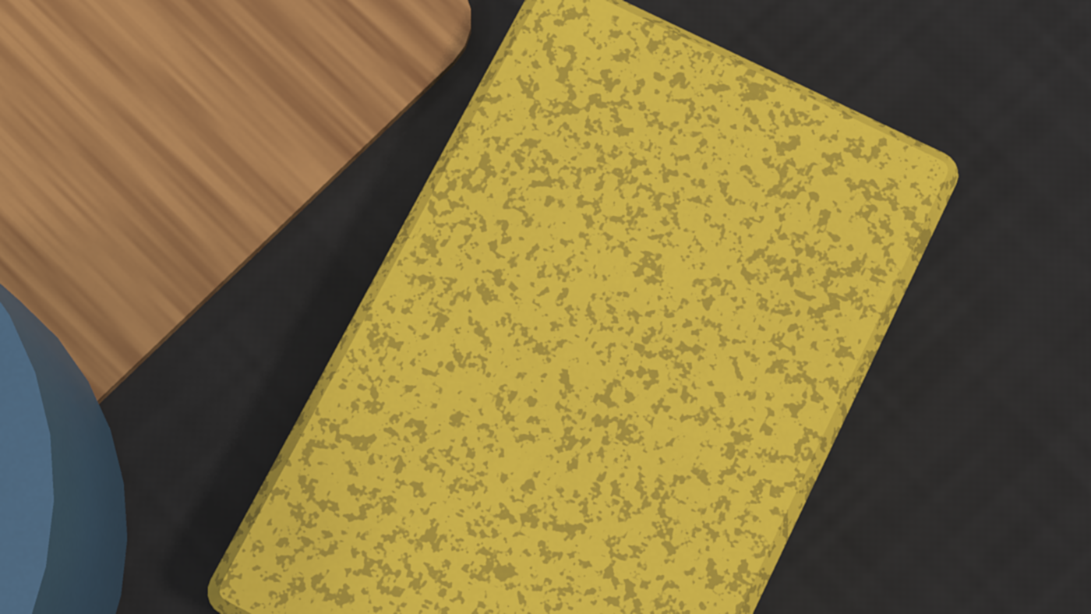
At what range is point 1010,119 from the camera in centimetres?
31.8

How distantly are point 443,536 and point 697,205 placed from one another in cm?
6.3

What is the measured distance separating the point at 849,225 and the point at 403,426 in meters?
0.074

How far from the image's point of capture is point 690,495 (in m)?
0.275

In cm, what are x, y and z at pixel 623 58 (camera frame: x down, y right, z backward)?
(-3.8, 1.2, -29.1)

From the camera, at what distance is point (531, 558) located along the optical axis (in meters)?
0.273

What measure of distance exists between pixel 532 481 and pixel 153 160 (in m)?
0.089

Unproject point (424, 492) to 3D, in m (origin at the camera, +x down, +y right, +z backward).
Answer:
(0.027, -0.018, -0.275)

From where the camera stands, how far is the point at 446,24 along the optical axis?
0.319 meters

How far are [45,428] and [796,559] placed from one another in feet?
0.394

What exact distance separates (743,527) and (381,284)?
0.213 feet

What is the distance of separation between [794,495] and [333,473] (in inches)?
2.67

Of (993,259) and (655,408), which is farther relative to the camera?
(993,259)

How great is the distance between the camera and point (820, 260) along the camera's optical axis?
284 millimetres

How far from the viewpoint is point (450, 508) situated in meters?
0.275

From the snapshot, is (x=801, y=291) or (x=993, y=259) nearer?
(x=801, y=291)

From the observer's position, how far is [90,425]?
28.6cm

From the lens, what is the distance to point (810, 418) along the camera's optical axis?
0.913ft

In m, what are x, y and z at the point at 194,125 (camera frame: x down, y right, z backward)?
(-0.030, -0.059, -0.314)

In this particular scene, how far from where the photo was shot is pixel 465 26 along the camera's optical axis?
31.9cm
